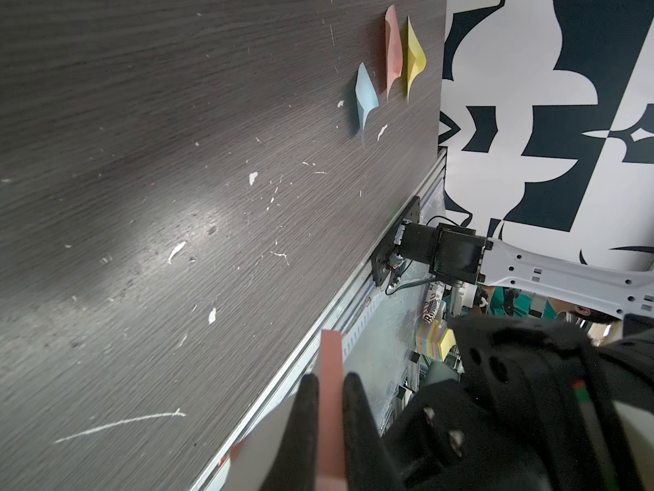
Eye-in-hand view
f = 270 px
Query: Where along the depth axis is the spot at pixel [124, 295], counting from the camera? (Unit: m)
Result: around 0.157 meters
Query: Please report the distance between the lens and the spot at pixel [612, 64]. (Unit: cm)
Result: around 46.3 centimeters
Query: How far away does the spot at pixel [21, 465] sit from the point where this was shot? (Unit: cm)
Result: around 13.7 centimeters
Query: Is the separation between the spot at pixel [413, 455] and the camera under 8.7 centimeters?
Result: no
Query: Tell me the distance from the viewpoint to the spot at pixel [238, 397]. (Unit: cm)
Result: around 25.7 centimeters
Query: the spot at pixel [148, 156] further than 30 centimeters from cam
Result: no
